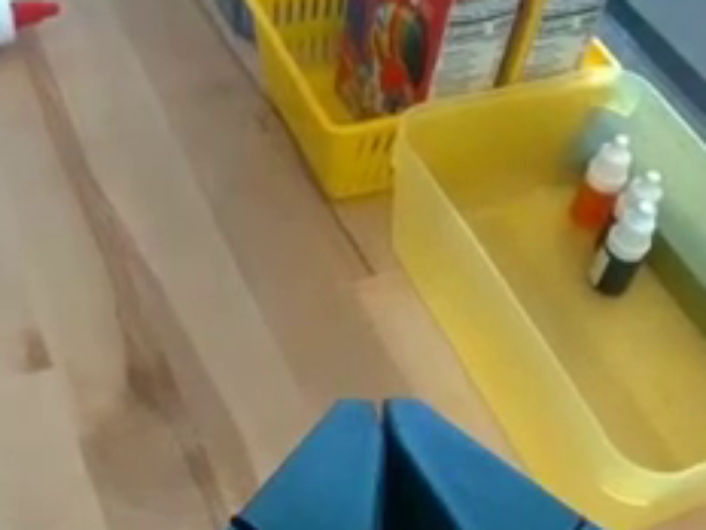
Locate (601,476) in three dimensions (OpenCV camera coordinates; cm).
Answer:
(8.2, 7.0, 33.0)

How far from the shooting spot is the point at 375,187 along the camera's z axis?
1.504 feet

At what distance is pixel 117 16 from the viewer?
531 millimetres

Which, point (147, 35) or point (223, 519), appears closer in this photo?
point (223, 519)

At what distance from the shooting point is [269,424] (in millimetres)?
380

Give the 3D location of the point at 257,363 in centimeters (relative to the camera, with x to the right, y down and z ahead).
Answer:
(-3.9, 4.0, 39.8)

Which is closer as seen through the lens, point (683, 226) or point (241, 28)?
point (683, 226)

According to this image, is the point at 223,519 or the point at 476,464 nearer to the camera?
the point at 476,464

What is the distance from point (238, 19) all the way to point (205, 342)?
0.204 metres

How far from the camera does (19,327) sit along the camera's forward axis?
1.288ft

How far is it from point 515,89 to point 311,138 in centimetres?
9.3

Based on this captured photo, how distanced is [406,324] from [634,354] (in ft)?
0.324

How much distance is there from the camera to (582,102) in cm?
45.5

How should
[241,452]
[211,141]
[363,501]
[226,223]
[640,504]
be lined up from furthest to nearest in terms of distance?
[211,141]
[226,223]
[241,452]
[640,504]
[363,501]

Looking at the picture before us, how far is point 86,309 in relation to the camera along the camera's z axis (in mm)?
403

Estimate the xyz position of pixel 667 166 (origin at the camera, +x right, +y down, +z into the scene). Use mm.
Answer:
(137, -43, 441)

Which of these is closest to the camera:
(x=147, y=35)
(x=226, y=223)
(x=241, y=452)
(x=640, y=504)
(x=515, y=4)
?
(x=640, y=504)

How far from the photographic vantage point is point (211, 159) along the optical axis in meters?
0.469

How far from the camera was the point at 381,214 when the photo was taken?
0.462 metres

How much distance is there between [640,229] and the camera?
0.424 m

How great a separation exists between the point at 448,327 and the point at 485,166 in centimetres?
8.7

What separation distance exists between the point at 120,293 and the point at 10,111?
12.6 centimetres

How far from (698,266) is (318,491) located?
0.388m
